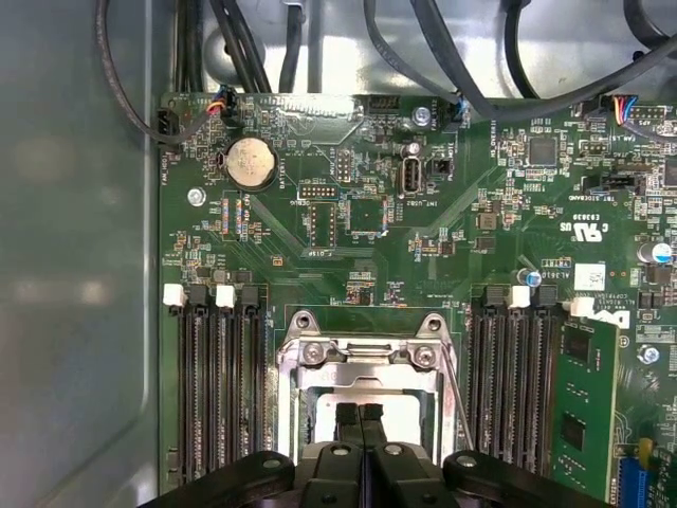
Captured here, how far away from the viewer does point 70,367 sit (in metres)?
0.126

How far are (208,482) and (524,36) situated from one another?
209mm

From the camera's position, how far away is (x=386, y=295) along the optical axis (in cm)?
17.9

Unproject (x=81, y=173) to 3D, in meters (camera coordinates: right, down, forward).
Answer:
(-0.079, -0.027, 0.130)

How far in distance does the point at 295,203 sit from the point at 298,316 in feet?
0.157

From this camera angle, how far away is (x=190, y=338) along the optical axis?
0.176 m

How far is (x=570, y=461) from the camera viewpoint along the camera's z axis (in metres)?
0.163

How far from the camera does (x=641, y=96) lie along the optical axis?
0.185m

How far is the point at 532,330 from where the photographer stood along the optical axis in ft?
0.571

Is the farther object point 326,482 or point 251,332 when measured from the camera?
point 251,332

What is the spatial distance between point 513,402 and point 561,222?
7.9 centimetres

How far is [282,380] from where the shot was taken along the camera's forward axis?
17.8 cm

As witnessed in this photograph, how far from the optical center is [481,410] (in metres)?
0.178

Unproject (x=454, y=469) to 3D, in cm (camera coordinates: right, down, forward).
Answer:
(3.0, 5.3, 10.5)

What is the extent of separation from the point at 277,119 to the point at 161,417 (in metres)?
0.137

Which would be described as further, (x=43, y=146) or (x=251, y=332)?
(x=251, y=332)

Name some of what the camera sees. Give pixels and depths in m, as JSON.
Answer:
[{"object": "green board", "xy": [370, 212], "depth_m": 0.178}]

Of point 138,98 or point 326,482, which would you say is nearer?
point 326,482
